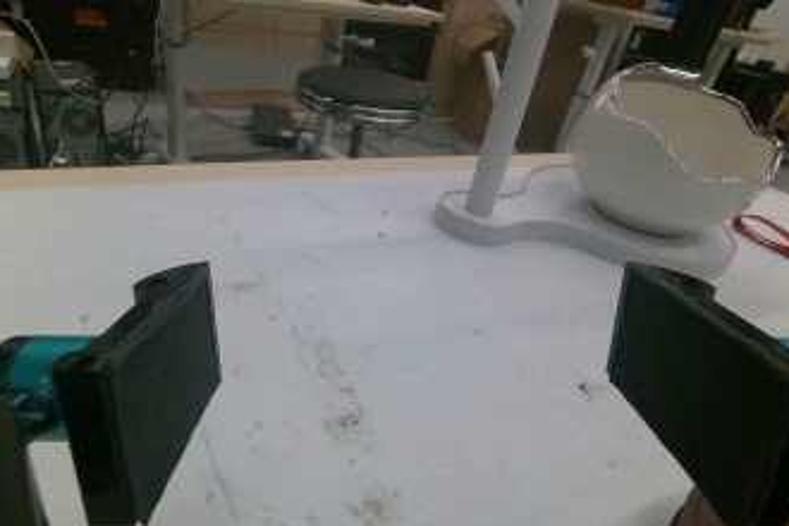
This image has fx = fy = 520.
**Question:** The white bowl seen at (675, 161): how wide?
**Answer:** About 5.0 inches across.

